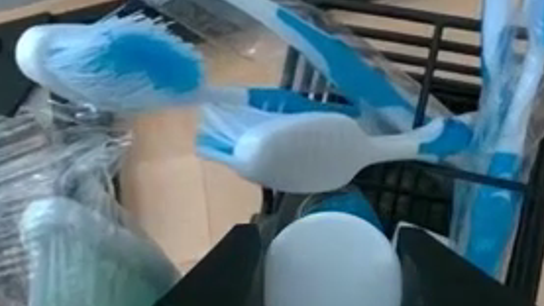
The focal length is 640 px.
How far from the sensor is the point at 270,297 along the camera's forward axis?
9.0 cm

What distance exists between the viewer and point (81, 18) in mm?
288

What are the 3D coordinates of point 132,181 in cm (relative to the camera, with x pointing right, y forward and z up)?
(-6.3, 28.8, -1.3)

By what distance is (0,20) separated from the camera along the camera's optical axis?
0.989 feet

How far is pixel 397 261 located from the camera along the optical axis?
0.095 metres

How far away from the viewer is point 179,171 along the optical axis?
0.284 metres

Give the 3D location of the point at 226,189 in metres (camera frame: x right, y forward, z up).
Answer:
(-0.020, 0.277, -0.016)

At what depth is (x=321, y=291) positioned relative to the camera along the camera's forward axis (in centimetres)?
9.0

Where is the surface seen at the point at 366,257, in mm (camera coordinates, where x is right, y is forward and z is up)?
(13, 92, -15)

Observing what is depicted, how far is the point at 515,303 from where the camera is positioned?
77 mm

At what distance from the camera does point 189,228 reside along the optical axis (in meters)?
0.280

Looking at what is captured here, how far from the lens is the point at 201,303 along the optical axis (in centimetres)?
7.5
